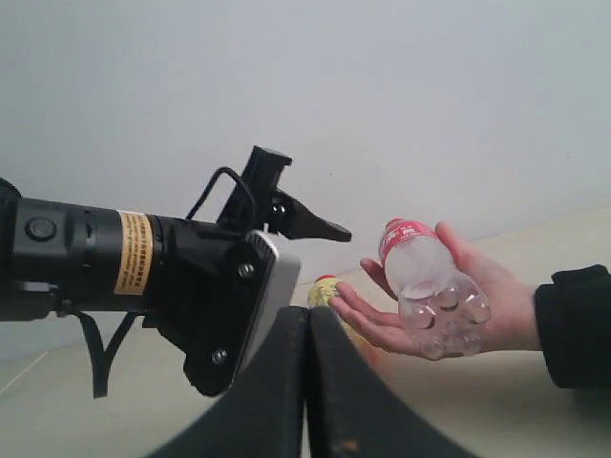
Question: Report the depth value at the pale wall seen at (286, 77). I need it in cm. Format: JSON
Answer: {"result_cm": 64.7}

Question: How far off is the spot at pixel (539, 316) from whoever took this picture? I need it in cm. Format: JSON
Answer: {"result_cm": 32.4}

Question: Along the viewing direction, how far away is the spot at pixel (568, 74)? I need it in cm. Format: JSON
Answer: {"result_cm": 56.9}

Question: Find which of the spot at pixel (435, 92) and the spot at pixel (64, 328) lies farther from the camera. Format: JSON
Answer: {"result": "spot at pixel (64, 328)"}

